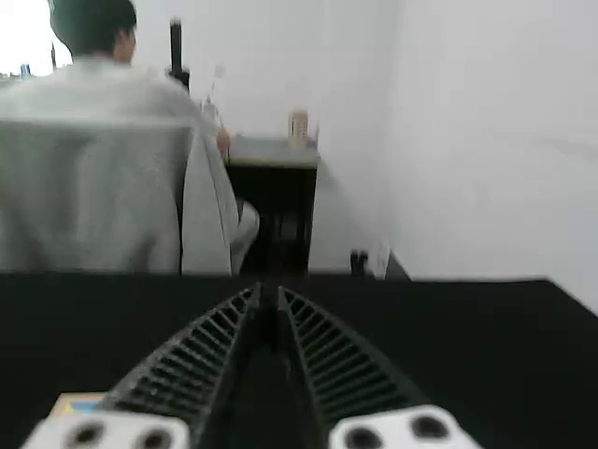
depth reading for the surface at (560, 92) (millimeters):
736
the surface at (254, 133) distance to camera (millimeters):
2000
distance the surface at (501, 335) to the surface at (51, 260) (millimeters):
716
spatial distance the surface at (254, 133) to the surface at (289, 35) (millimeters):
456
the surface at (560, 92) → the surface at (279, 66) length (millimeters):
1372
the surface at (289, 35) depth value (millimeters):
1880
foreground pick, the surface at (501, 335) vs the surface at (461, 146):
surface at (501, 335)
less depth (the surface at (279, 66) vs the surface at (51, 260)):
surface at (51, 260)
